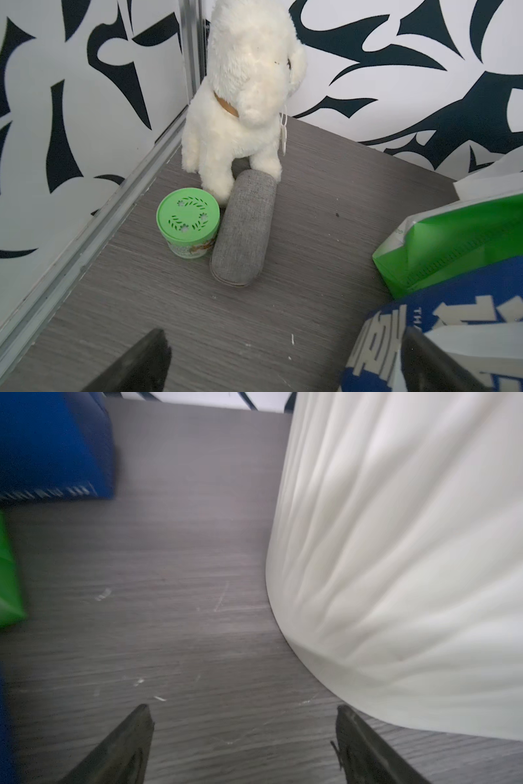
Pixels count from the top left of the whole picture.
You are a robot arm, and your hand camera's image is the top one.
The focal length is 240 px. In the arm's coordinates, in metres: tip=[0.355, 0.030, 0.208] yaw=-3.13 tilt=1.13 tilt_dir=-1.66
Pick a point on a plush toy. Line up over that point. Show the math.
Plush toy: pixel (245, 93)
Going straight down, the gripper lands at: (240, 380)
Error right in the picture ~ -0.029 m (as if seen from straight overhead; perspective puts the point's pixel right of the landing spot)
Error up in the picture ~ 0.204 m
Picture right, in the arm's axes = (cos(yaw), sin(yaw)) = (cos(-3.13), sin(-3.13)) = (-1.000, -0.012)
Picture up, in the arm's axes = (-sin(yaw), cos(yaw)) = (0.012, -1.000)
Move = error right * picture right + error up * picture up = -0.029 * (-1.000, -0.012) + 0.204 * (0.012, -1.000) = (0.031, -0.204) m
Goal = tip + move = (0.355, 0.030) + (0.031, -0.204) = (0.386, -0.174) m
Length of the move = sqrt(0.031**2 + (-0.204)**2) = 0.206 m
Already lined up (within 0.02 m)? 0.206 >= 0.02, so no
